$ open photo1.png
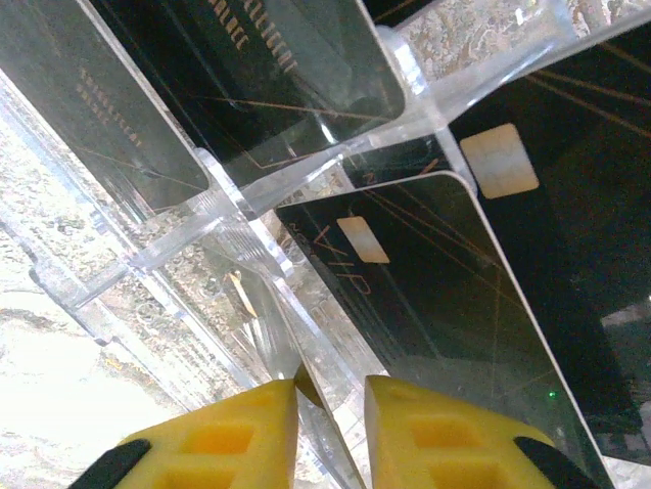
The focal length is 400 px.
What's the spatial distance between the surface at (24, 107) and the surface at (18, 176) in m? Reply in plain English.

Roughly 0.02 meters in a straight line.

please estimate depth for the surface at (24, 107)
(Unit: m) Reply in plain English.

Estimated at 0.11 meters.

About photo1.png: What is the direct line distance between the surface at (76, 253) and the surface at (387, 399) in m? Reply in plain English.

Approximately 0.11 meters.

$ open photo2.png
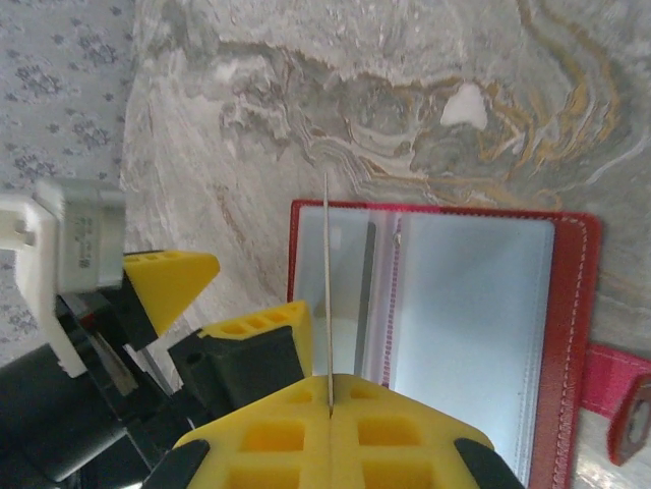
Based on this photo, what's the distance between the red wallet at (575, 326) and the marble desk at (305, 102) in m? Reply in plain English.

It's about 0.19 meters.

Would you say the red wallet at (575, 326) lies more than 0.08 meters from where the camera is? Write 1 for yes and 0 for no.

1

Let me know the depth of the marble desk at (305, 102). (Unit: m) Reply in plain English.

I'd say 0.24 meters.

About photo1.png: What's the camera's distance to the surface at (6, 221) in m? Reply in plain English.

Somewhere near 0.12 meters.

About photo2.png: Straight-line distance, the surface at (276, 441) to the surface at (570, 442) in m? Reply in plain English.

0.11 meters

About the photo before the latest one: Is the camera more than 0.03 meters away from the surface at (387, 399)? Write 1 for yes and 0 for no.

1

